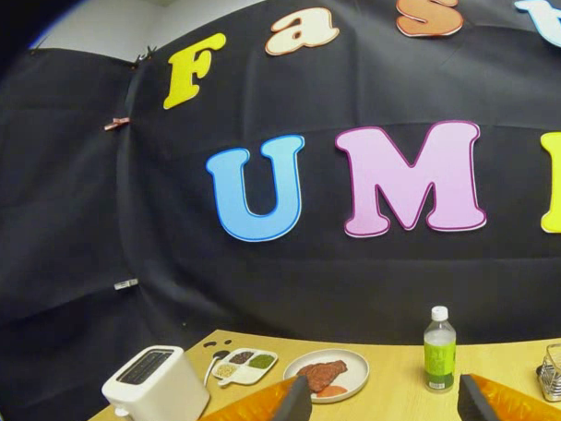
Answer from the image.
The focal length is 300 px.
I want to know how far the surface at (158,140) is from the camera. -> The range from the camera to the surface at (158,140) is 1100 millimetres.
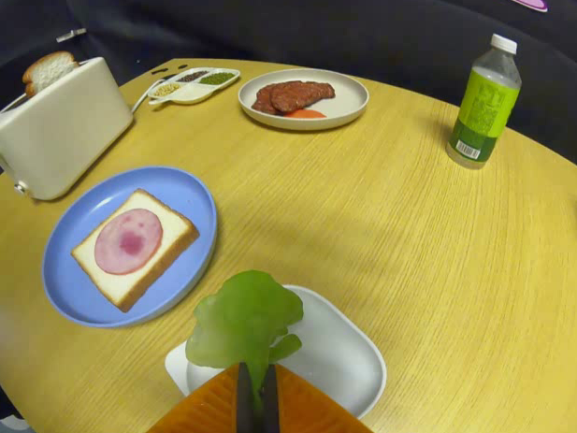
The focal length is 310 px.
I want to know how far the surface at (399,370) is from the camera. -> The range from the camera to the surface at (399,370) is 200 millimetres.
